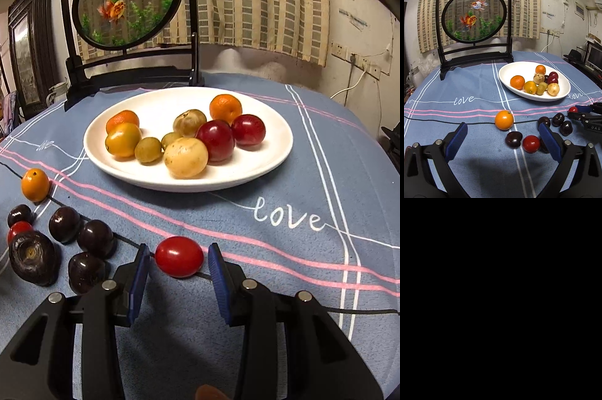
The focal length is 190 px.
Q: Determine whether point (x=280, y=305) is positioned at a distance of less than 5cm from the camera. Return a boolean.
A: false
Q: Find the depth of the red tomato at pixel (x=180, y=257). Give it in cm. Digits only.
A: 10.9
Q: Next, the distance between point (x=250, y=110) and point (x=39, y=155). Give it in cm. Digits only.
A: 34.3
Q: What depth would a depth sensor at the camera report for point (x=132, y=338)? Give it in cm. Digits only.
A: 9.0
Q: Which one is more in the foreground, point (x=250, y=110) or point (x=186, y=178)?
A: point (x=186, y=178)
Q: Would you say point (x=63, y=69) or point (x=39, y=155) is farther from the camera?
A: point (x=63, y=69)
